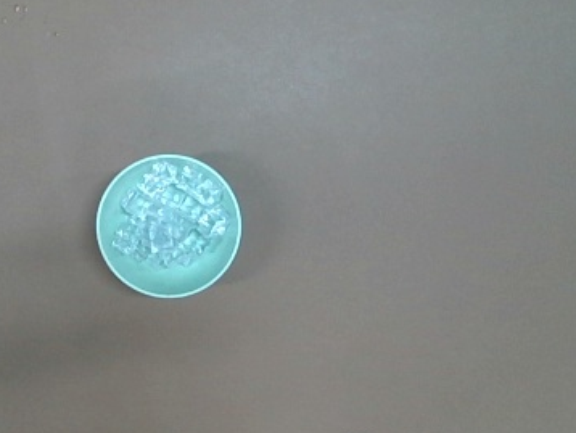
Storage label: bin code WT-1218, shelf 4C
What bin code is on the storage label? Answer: WT-1218
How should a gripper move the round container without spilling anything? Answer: Grip it firmly by the rim and keep it level while moving it slowly.
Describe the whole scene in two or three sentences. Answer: A round, pale teal bowl sits left of centre on a plain grey-brown surface. It holds a pile of clear, shiny chunks that look like ice. The rest of the surface is almost bare, apart from a few tiny specks near the top left corner.
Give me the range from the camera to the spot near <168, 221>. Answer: 586 mm
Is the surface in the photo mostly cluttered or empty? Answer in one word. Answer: Empty
